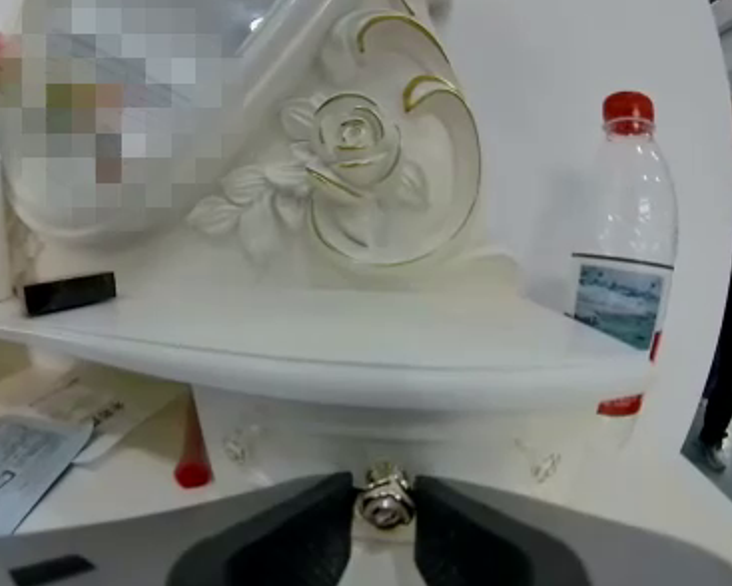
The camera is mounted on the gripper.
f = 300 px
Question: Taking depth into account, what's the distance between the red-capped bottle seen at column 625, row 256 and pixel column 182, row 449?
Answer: approx 279 mm

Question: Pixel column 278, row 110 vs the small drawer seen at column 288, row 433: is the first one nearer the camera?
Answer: no

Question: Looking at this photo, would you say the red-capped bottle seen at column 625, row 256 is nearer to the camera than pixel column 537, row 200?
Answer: yes

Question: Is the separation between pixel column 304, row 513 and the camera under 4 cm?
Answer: no

